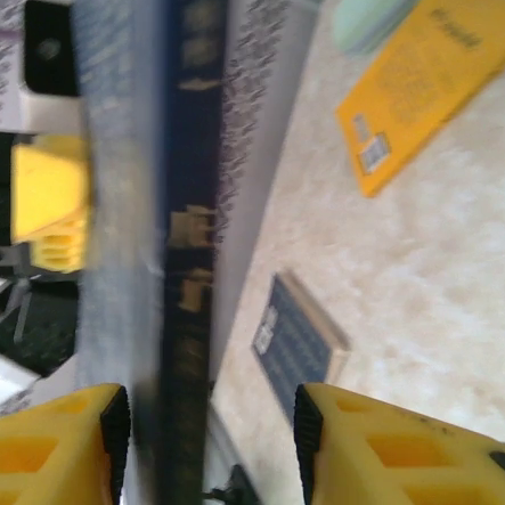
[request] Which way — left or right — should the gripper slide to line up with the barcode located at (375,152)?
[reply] right
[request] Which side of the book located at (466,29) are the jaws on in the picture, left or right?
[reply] left
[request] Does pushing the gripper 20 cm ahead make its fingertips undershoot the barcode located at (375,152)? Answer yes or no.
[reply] Yes
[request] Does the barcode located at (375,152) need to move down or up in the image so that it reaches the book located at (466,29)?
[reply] up
